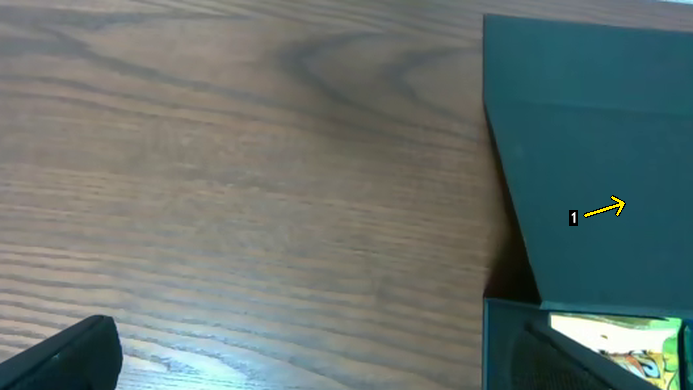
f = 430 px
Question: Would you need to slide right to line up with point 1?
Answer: yes

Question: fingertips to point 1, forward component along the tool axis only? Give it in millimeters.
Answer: 199

